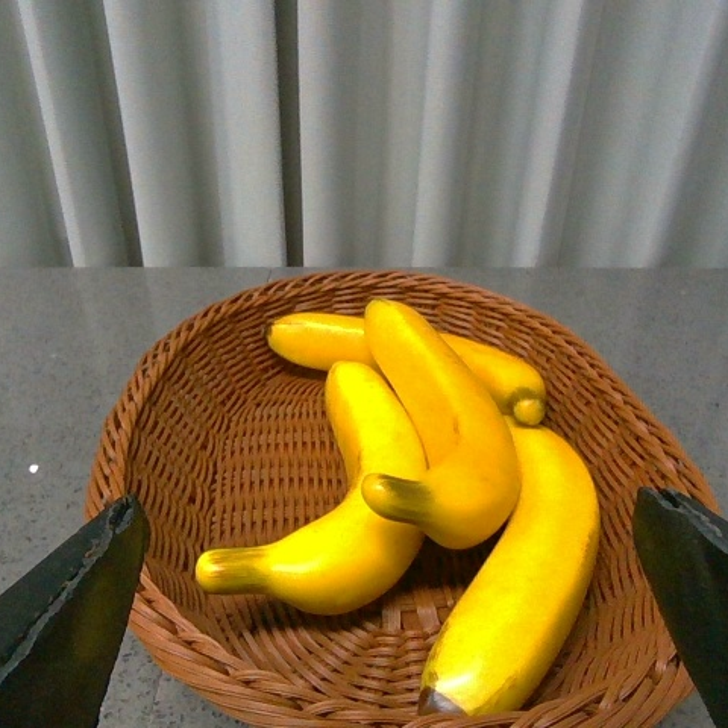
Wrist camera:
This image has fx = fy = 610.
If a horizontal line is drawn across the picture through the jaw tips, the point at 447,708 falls below it.
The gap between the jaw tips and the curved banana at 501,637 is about 5.5 inches.
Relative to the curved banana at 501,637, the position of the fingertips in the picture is higher.
